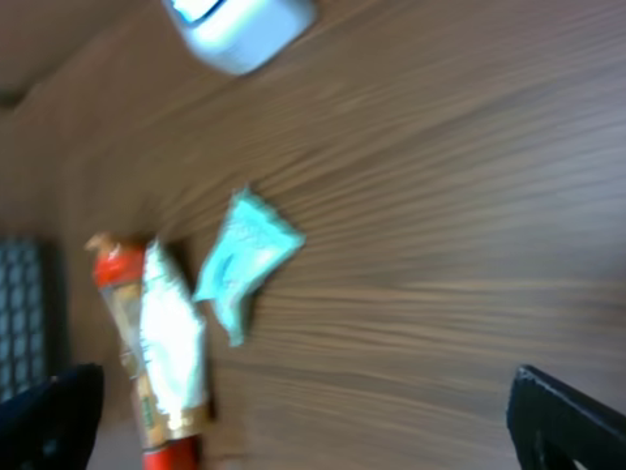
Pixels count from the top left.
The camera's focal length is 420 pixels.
How do the spot at pixel <309, 213> and the spot at pixel <88, 175> compare, which is closer to the camera?
a) the spot at pixel <88, 175>
b) the spot at pixel <309, 213>
b

Give the depth of the spot at pixel <414, 434> relative to the camera.
a) 144 cm
b) 15 cm
c) 68 cm
d) 32 cm
d

If I'm looking through this camera, how far away is the spot at pixel <484, 268>?
a) 152 cm
b) 28 cm
c) 50 cm
d) 87 cm
b

From where the camera is, is the spot at pixel <599, 290> the more distant one compared to the spot at pixel <560, 421>?
a) No
b) Yes
b

The spot at pixel <493, 387> — depth?
a) 17 cm
b) 6 cm
c) 28 cm
d) 10 cm
c

